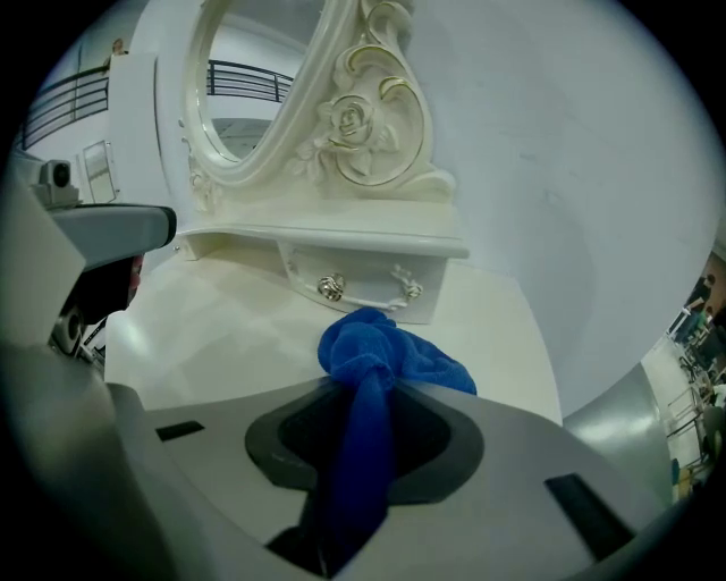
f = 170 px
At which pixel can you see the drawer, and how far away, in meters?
(362, 283), 0.144 m
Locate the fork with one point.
I can't spot any fork.
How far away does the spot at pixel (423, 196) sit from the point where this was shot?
0.189 m
